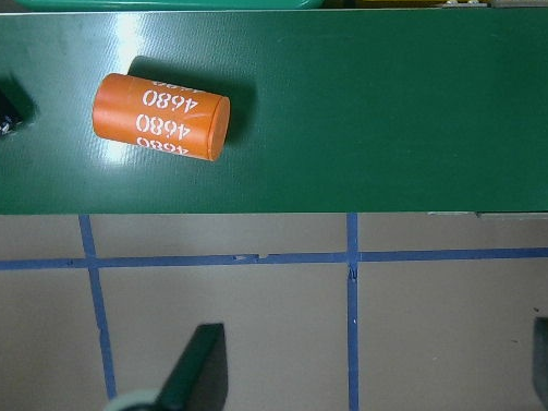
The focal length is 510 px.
the cylinder approach depth from fingertips	8 inches.
in-plane offset from the gripper axis to the cylinder	Left: 5 inches, up: 2 inches.
